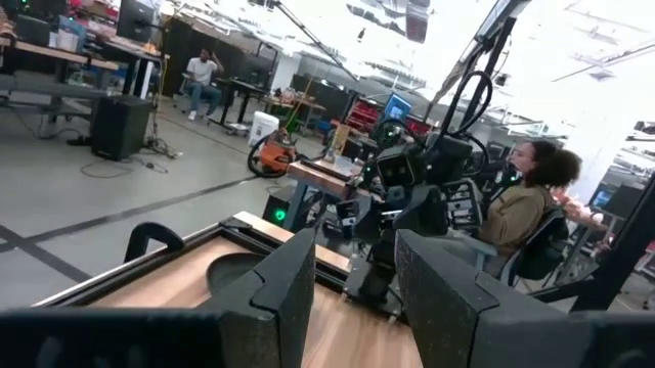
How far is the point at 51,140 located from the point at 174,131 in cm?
153.2

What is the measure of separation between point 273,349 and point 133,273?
1.846ft

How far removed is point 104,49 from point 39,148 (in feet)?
3.474

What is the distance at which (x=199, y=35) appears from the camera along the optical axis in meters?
4.732

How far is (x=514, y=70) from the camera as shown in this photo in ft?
14.371

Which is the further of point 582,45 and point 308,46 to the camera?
point 308,46

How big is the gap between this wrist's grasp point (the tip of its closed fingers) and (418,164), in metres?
0.331

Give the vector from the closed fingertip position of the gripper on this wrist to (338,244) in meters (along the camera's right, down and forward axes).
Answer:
(0.054, 0.417, 2.371)

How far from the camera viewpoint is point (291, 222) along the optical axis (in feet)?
6.147

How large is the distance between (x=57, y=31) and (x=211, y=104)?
8.223ft

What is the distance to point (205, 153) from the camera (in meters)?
3.898

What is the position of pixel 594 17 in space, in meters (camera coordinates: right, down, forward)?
(2.729, -1.742, 3.384)

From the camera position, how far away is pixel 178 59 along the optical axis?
4.743m

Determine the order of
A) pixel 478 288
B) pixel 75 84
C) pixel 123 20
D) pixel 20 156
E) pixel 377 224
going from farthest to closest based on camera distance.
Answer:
pixel 123 20 → pixel 75 84 → pixel 20 156 → pixel 377 224 → pixel 478 288

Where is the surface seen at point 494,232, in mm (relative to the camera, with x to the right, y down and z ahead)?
(951, 265, 1898)

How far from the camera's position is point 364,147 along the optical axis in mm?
2092

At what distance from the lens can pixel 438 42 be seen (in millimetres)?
4517

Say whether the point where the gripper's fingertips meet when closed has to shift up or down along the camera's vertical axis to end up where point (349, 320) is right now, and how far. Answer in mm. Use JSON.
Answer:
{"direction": "down", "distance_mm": 231}

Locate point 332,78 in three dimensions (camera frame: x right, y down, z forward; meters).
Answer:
(0.036, -1.593, 4.868)

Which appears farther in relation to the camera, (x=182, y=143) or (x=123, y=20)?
(x=182, y=143)

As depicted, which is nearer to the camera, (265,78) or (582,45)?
(582,45)

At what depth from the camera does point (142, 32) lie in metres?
3.433

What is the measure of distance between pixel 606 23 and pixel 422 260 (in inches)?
183.15

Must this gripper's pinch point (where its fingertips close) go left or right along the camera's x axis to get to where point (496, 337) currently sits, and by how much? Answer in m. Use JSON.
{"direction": "right", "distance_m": 0.017}

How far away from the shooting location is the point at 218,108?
5029mm

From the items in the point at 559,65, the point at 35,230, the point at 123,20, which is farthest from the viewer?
the point at 559,65

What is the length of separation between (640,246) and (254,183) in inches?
128.48
